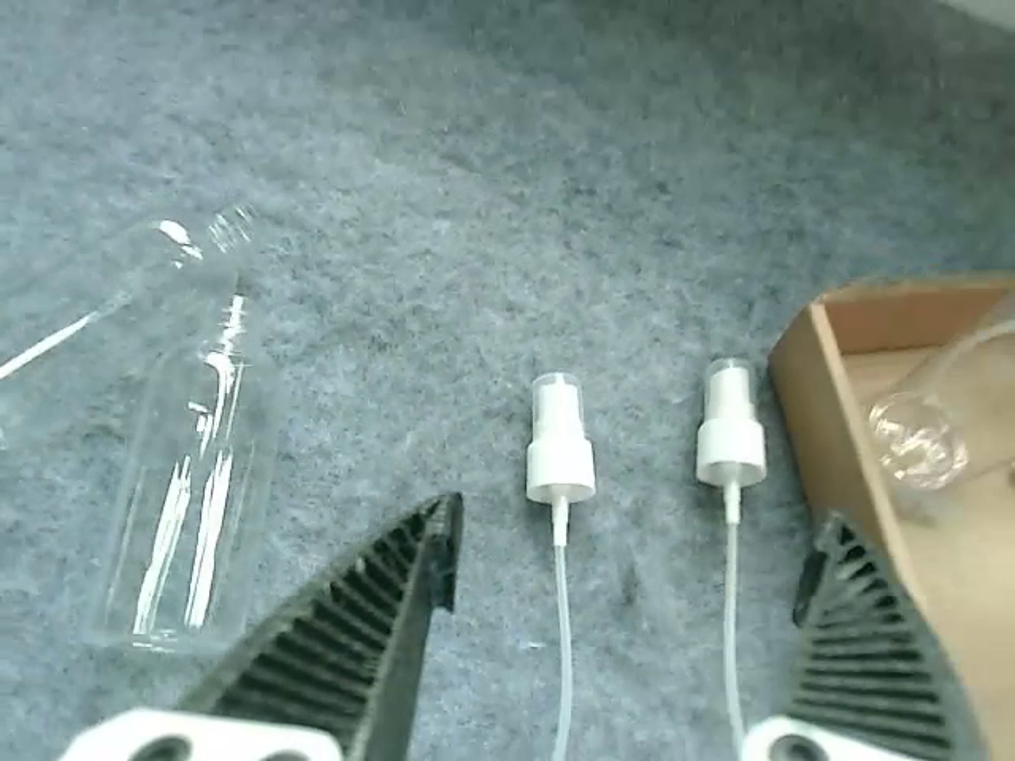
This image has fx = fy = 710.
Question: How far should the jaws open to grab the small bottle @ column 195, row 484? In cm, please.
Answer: 4.7 cm

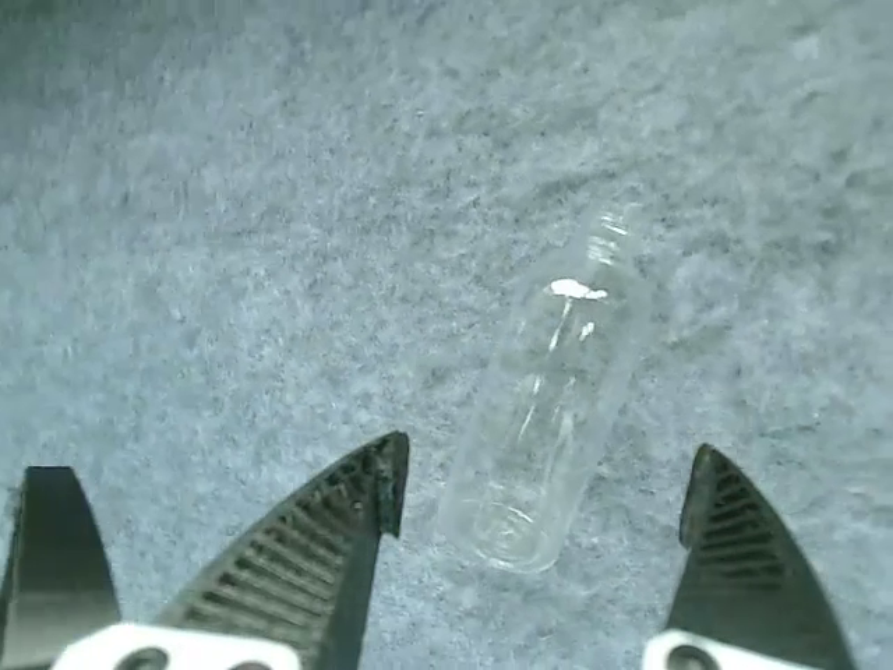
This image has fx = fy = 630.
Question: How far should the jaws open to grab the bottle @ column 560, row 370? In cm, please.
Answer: 4.8 cm

